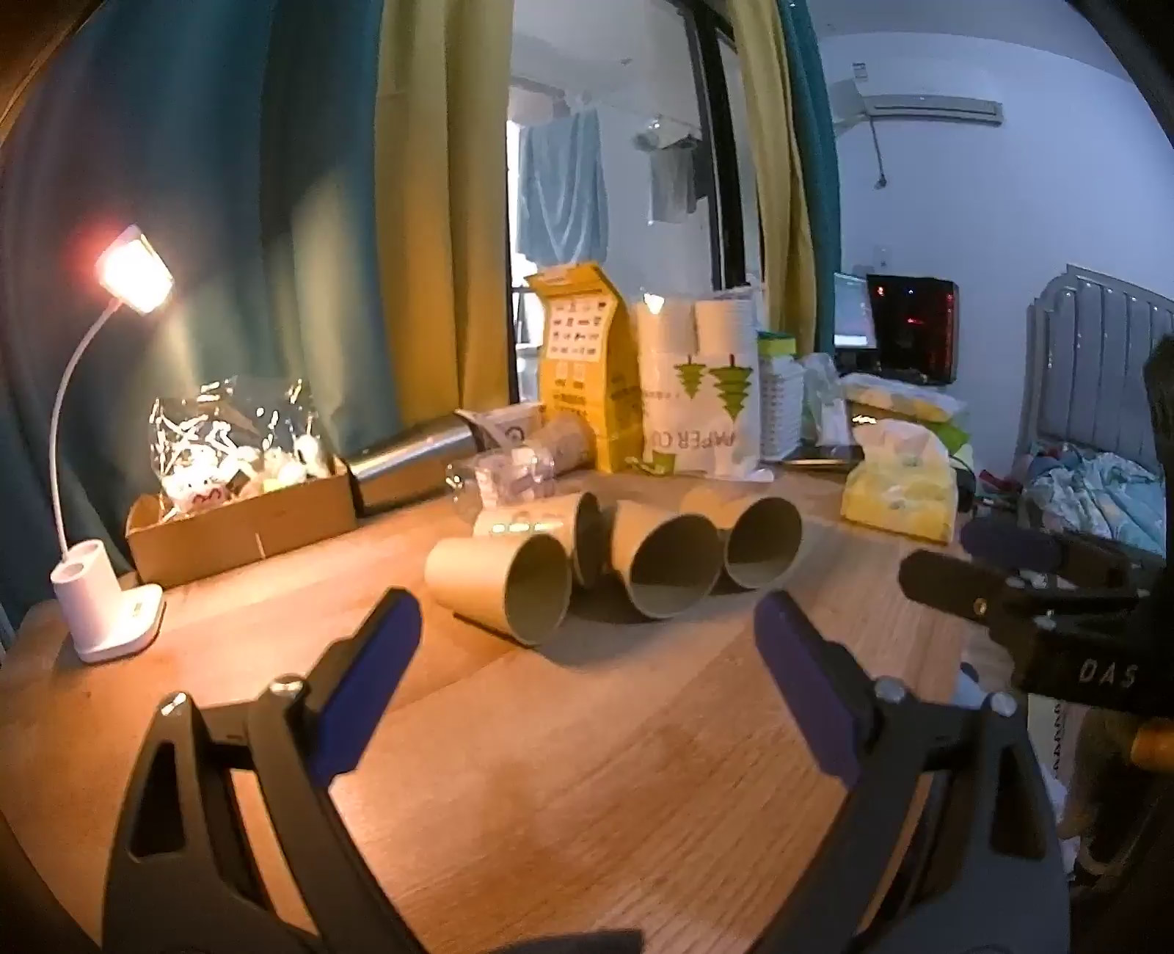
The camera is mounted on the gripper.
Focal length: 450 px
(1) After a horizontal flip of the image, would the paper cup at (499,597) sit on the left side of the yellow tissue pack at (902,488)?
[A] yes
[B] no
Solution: [B]
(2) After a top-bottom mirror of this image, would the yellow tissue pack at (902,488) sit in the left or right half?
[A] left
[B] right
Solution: [B]
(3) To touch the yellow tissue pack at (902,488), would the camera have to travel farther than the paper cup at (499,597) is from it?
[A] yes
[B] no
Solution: [A]
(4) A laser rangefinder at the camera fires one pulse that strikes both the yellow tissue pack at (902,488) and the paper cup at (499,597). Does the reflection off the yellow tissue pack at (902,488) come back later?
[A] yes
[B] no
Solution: [A]
